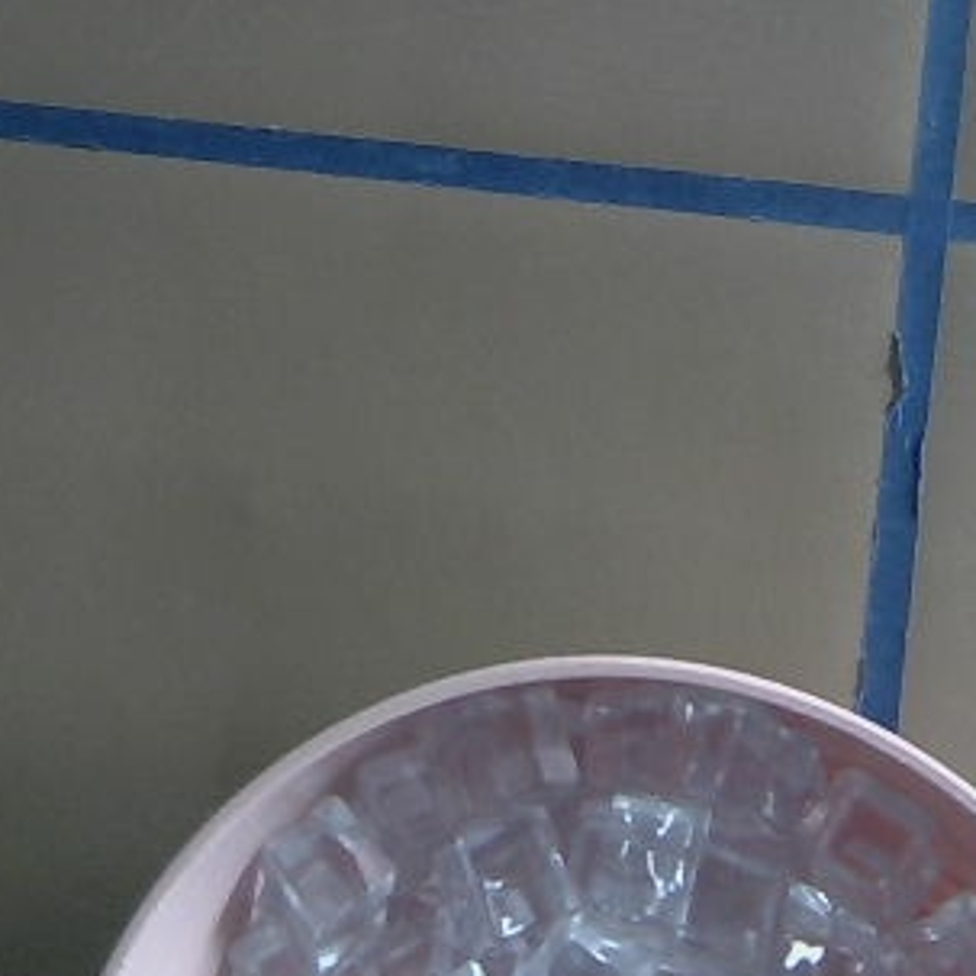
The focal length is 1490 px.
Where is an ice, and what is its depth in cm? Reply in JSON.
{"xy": [868, 832], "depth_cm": 30.1}
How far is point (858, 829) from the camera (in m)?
0.301
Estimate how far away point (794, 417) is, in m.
0.360
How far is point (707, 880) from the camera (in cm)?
29.2
